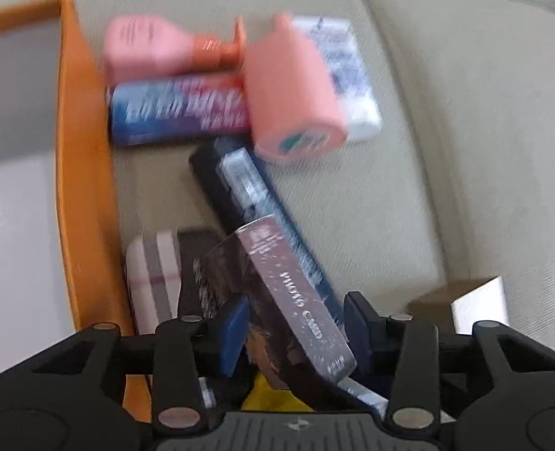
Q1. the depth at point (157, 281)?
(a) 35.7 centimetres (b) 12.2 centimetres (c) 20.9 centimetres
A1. c

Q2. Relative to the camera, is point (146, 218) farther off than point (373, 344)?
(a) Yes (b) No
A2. a

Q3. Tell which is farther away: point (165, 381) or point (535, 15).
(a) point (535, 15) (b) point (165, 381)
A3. a

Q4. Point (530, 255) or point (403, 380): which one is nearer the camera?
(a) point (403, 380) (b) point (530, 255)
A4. a

